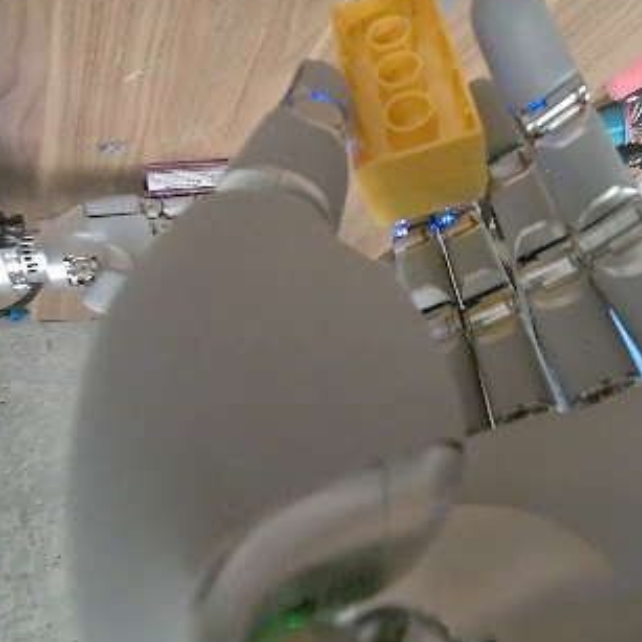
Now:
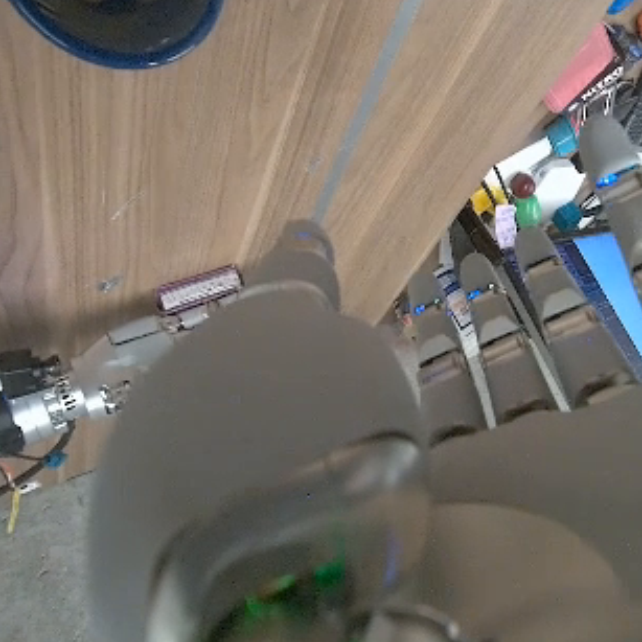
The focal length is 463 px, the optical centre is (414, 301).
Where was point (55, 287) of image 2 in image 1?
[52, 135]
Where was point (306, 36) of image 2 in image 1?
out of view
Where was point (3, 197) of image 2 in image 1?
[9, 23]
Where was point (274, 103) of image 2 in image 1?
[323, 6]
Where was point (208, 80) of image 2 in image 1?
out of view
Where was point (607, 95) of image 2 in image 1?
out of view
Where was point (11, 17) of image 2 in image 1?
out of view
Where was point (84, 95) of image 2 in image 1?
out of view
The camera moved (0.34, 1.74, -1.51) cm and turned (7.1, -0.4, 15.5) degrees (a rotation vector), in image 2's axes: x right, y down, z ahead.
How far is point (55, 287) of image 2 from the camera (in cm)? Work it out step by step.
In image 1: (52, 135)
Lens distortion: small, but non-square pixels can throw off triangulation
Depth ≈ 43.1 cm
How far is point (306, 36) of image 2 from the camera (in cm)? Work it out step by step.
In image 1: out of view, so can't triangulate
Depth ≈ 36.4 cm
